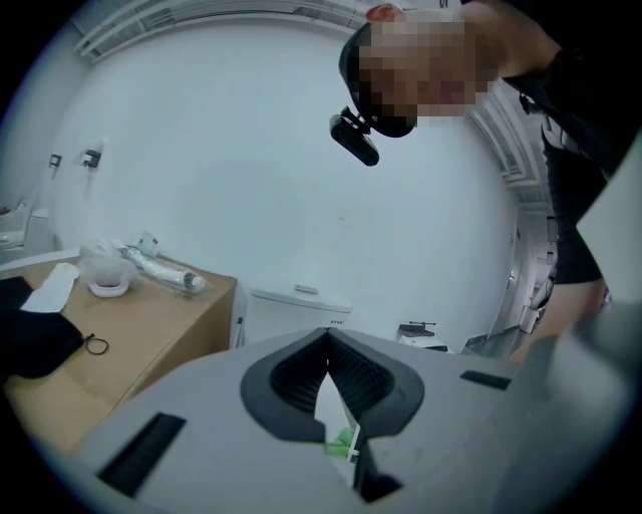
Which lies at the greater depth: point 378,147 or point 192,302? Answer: point 378,147
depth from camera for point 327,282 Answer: about 70.7 centimeters
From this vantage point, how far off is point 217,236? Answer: about 56.8 centimeters
